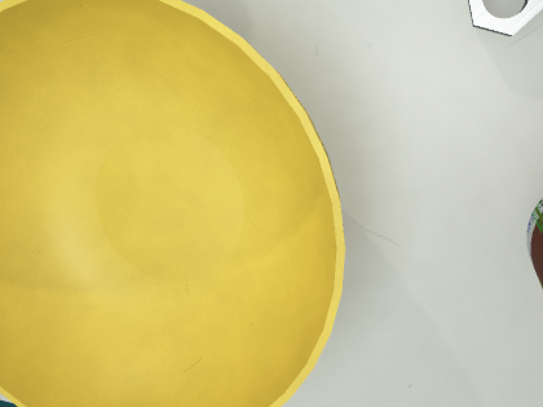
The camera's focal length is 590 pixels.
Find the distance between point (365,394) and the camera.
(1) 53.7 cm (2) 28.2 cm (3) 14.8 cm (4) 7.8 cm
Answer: (2)
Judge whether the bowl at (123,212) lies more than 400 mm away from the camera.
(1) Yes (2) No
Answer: (2)
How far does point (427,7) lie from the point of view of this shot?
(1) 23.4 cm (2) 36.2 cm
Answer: (1)
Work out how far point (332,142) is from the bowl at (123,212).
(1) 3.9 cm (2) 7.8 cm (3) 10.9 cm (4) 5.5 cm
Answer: (3)
